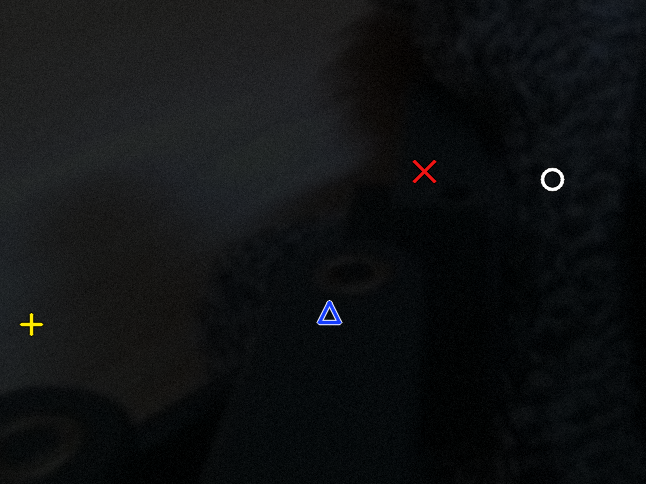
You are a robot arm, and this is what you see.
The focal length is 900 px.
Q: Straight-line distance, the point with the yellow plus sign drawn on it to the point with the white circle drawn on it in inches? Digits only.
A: 4.2
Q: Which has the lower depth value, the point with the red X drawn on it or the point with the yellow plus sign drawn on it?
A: point with the red X drawn on it
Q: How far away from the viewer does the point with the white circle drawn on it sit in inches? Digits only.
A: 3.5
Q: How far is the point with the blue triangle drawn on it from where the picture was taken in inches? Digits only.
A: 2.9
